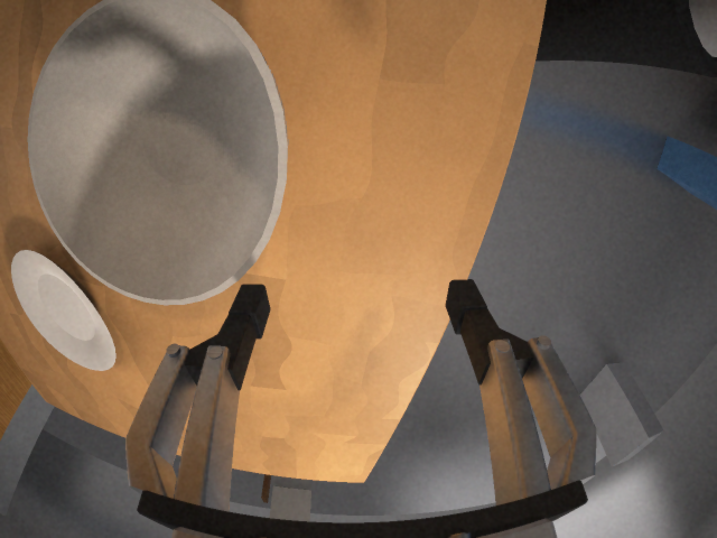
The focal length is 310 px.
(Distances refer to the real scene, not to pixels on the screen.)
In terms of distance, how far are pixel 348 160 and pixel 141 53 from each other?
0.383 feet

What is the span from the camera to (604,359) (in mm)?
1522

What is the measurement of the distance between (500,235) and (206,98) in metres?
1.08

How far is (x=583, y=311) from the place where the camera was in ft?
4.14

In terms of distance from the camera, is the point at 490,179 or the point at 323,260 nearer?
the point at 490,179

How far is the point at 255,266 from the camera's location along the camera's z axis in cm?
17.7

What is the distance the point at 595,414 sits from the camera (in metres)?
1.53

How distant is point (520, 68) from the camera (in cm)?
11.7

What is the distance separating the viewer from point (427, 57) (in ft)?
0.38

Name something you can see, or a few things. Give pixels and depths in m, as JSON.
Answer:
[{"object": "bowl", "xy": [159, 148], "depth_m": 0.131}, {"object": "plate", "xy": [62, 312], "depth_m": 0.195}]

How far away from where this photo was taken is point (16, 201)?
13.7 cm

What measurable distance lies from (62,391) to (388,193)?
1.757 feet

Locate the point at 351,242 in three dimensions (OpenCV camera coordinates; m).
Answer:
(-0.004, -0.014, 0.170)

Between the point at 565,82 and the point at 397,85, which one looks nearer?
the point at 397,85

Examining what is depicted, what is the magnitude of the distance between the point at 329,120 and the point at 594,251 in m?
1.40

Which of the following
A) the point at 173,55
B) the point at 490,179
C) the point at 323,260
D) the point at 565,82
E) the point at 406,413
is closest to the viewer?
the point at 173,55

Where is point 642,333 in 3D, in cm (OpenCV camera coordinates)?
(189.7, 43.0, 142.5)

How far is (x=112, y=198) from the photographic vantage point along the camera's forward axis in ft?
0.42
